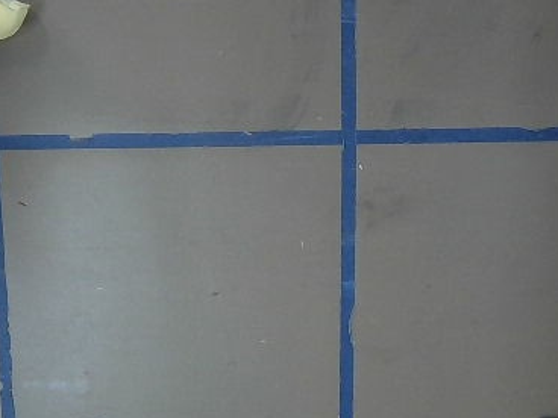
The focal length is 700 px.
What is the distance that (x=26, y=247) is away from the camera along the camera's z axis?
49.0 centimetres

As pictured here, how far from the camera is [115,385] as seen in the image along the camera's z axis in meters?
0.511

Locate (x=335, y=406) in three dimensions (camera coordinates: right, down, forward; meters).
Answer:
(0.041, 0.143, 0.514)

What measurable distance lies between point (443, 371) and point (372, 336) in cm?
5.8

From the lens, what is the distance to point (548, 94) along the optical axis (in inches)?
18.42

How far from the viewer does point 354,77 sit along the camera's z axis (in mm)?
466

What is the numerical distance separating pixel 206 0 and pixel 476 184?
0.220 m

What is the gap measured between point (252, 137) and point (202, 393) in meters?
0.189

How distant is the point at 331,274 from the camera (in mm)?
494

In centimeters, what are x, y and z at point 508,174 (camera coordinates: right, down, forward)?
(15.7, -2.3, 47.9)

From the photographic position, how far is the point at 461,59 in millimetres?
463

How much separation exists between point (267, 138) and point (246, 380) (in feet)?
0.577

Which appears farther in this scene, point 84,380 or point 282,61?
point 84,380

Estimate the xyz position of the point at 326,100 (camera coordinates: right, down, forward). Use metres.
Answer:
(0.032, -0.073, 0.469)

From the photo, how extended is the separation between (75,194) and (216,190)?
0.097 meters

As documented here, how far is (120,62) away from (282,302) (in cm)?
19.9

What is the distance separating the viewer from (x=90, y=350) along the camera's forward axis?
0.506m

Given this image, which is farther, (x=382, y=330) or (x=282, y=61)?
(x=382, y=330)

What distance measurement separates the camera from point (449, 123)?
47.2cm

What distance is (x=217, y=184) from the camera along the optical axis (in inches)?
18.93

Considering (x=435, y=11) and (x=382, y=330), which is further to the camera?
(x=382, y=330)
